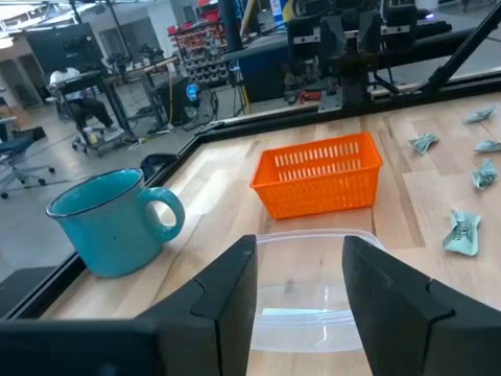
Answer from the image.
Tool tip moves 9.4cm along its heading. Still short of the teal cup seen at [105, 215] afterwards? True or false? True
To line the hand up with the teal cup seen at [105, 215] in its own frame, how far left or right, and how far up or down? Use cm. left: 18.3, then down: 8.9
